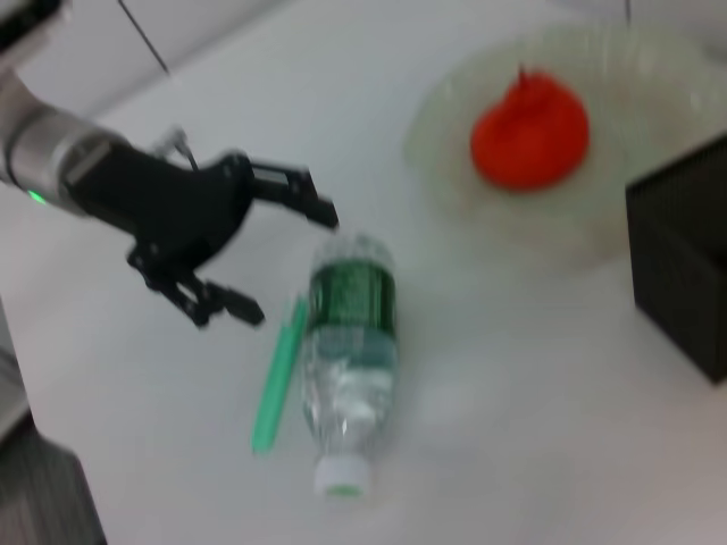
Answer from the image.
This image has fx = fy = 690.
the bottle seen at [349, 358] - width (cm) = 5.8
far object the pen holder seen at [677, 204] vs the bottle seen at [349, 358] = bottle
